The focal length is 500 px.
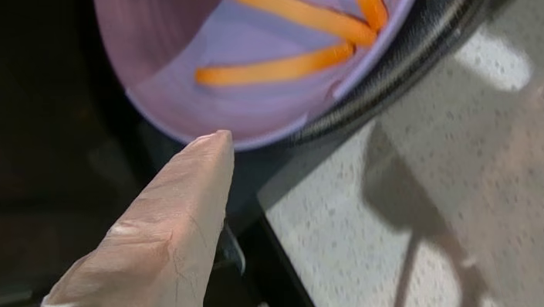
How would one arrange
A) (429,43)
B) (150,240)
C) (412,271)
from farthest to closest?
(412,271) > (429,43) > (150,240)

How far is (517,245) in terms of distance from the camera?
0.21 m

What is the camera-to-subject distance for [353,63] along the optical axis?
189 mm

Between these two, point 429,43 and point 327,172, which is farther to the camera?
point 327,172

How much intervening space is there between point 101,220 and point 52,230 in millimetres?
28

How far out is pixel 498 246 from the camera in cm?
22.1

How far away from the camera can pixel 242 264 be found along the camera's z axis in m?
0.32

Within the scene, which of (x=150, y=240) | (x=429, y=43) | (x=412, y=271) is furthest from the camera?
(x=412, y=271)

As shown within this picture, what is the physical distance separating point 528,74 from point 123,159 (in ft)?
0.84

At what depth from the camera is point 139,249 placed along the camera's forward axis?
9.3 centimetres

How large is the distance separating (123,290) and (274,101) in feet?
0.48

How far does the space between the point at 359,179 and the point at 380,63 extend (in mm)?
108

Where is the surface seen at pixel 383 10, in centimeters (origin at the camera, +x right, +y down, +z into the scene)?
(4.3, -5.5, 19.0)

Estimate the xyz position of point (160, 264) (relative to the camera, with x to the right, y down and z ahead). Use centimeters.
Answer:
(-1.9, 1.9, 8.9)

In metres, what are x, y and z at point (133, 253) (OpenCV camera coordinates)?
(-0.024, 0.018, 0.092)

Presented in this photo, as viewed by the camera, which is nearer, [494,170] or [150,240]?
[150,240]

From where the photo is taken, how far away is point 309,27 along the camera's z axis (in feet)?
0.71

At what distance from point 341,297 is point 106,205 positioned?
157 millimetres

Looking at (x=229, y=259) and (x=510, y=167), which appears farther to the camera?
(x=229, y=259)

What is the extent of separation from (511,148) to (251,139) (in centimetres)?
12.0

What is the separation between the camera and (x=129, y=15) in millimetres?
279

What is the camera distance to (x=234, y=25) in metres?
0.25

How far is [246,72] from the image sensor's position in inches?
9.32
